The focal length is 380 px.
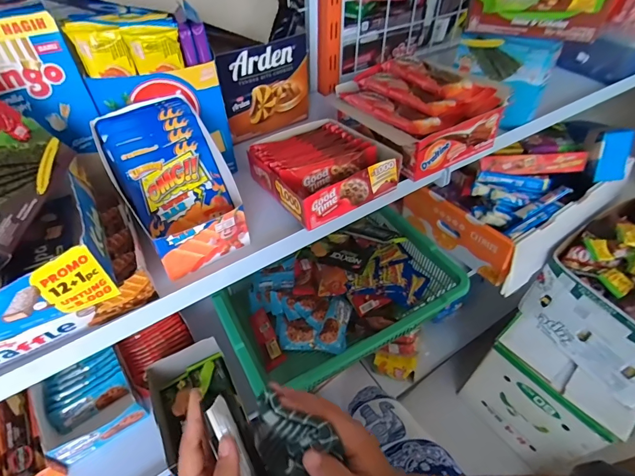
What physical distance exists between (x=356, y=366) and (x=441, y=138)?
0.862 meters

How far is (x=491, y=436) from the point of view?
1118 millimetres

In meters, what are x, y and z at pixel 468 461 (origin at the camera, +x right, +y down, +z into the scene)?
(0.475, 0.705, 1.186)

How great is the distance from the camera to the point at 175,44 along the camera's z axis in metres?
0.378

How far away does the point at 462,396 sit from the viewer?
1.162 m

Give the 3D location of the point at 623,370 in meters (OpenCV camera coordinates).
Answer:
(0.641, 0.277, 0.788)

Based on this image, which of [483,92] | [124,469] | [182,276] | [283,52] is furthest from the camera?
[124,469]

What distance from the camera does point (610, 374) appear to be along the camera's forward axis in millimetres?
814

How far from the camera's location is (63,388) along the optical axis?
2.225ft

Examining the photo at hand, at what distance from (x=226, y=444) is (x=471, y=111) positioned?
1.471 feet

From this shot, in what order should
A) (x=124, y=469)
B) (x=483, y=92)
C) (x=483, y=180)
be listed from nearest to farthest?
1. (x=483, y=92)
2. (x=124, y=469)
3. (x=483, y=180)

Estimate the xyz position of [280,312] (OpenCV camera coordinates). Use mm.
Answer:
(-77, 154, 774)

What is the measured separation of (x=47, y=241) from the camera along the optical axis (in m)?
0.359

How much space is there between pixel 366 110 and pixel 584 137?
2.235 feet

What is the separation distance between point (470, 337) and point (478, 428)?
0.310 meters

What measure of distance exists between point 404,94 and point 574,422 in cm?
84.2

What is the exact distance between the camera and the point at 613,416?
2.775 feet

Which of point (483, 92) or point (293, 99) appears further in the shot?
point (293, 99)

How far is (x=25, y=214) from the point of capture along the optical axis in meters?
0.314

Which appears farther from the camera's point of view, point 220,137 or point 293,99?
point 293,99

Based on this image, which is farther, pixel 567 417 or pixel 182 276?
pixel 567 417

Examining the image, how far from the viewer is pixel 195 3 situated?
52.4cm

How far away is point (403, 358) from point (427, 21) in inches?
32.11
